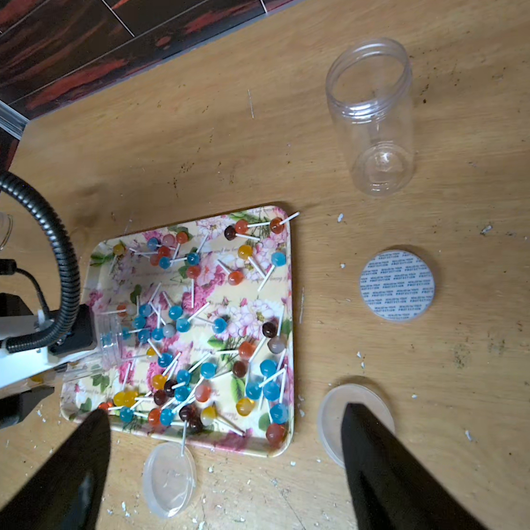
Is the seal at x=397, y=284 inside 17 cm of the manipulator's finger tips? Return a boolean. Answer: False
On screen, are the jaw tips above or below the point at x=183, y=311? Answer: Below
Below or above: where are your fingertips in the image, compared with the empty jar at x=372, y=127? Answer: Below
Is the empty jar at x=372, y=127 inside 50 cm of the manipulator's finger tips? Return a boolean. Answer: True
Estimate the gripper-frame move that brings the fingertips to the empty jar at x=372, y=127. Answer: 10.1 cm right; 5.6 cm up; 16.4 cm forward
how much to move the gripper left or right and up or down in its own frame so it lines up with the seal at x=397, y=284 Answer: 13.9 cm right; 5.3 cm down
